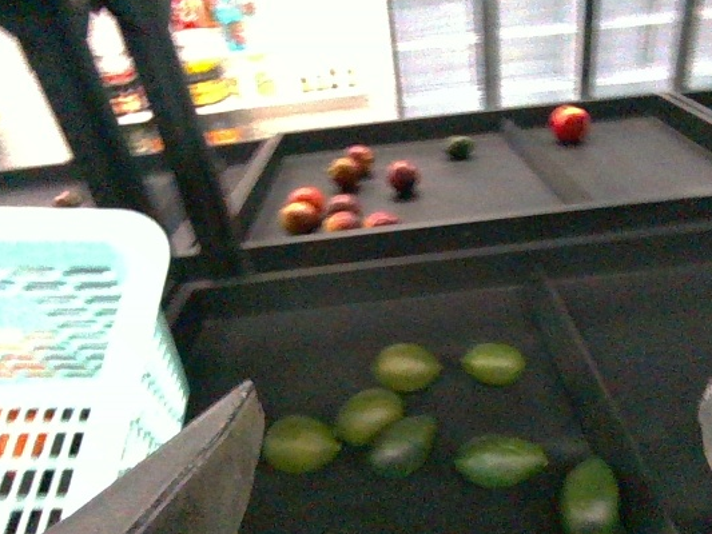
**Measure longest side of the brighter pebbled green fruit at (493, 461).**
10.0 cm

**Planning a pinch grasp on the brighter pebbled green fruit at (493, 461): how wide is it?**
5.2 cm

**please estimate depth for the brighter pebbled green fruit at (493, 461)**
56.5 cm

